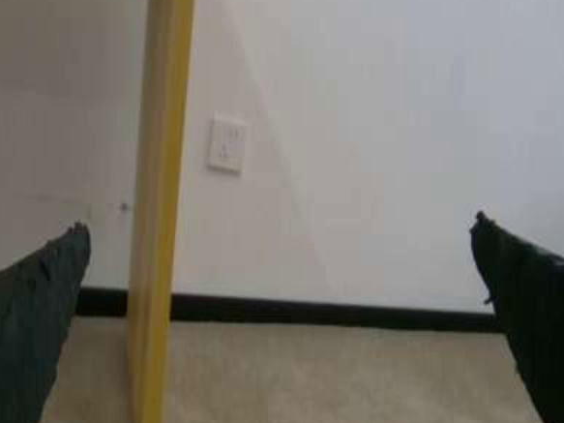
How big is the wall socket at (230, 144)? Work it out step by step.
Physical size ≈ 8.8 cm
Edge pixels: (210, 142), (246, 146)
Size in pixels = sqrt((246 - 210)^2 + (146 - 142)^2) = 36 px
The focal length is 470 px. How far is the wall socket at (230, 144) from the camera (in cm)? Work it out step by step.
Depth = focal length * physical size / size in pixels = 470 * 8.8 / 36 = 114.9 cm
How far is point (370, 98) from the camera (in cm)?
118.9
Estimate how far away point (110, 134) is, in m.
1.039
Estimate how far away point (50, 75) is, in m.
0.988
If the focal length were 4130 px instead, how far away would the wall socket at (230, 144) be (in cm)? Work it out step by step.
Depth = focal length * physical size / size in pixels = 4130 * 8.8 / 36 = 1009.6 cm
